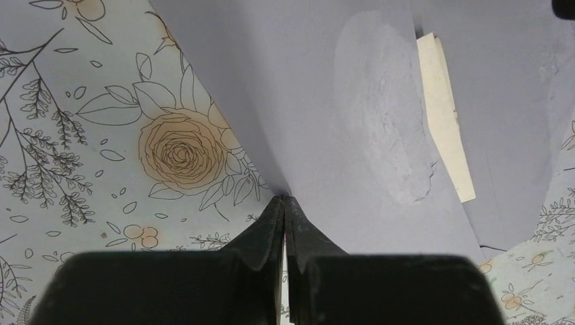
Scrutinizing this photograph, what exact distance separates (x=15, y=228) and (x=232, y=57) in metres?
0.13

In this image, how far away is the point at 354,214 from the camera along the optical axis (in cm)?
15.8

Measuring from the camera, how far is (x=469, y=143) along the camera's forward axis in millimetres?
149

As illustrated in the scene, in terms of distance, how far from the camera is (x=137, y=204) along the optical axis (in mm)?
142

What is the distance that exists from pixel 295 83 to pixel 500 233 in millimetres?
160

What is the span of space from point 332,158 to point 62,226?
137 millimetres

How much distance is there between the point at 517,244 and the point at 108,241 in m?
0.25

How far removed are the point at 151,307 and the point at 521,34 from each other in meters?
0.17

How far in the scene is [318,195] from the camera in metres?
0.15

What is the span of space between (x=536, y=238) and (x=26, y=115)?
0.949ft

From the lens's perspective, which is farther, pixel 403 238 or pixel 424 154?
pixel 403 238

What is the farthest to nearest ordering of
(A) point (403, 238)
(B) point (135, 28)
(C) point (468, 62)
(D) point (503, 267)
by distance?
(D) point (503, 267) → (A) point (403, 238) → (C) point (468, 62) → (B) point (135, 28)

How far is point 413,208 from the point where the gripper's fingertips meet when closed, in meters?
0.07

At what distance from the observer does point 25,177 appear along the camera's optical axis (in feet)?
0.42

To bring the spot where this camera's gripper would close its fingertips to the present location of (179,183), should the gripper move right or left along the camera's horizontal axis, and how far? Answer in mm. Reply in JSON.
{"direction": "left", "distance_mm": 50}

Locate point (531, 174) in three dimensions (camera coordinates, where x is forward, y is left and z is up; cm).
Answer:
(16.4, -13.8, -0.5)

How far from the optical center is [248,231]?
0.10 metres

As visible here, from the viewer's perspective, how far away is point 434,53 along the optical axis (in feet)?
0.42

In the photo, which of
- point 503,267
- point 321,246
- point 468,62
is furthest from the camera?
point 503,267

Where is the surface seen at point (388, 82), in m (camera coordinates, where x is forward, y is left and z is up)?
(0.130, -0.044, 0.037)

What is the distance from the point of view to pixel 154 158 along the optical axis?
13.3 cm

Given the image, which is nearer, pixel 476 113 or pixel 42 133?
pixel 42 133

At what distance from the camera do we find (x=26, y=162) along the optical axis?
0.414 feet

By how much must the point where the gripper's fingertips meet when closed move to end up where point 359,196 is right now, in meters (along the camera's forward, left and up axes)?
(0.005, -0.039, 0.002)

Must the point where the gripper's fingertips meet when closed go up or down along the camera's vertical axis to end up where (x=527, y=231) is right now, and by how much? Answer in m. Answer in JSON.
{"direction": "down", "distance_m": 0.023}

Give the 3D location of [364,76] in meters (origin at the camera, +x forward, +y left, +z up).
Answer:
(0.128, -0.033, 0.039)
